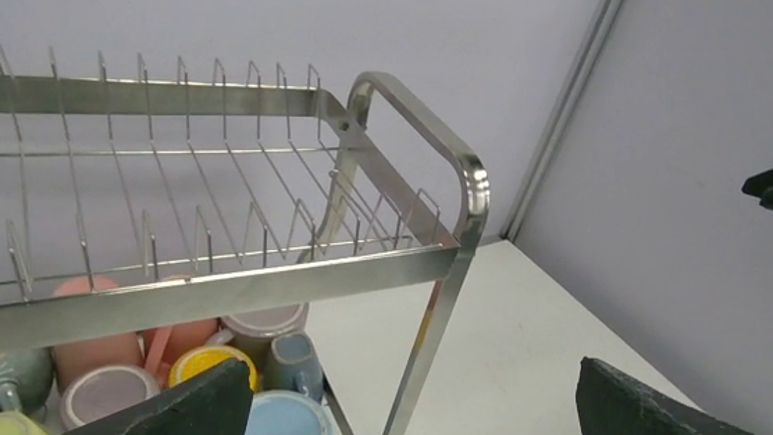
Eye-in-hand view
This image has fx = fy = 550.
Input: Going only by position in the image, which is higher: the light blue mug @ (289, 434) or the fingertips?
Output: the fingertips
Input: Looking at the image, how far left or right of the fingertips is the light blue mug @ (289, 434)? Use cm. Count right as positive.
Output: -11.9
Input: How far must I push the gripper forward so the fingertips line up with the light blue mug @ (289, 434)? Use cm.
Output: 14.6
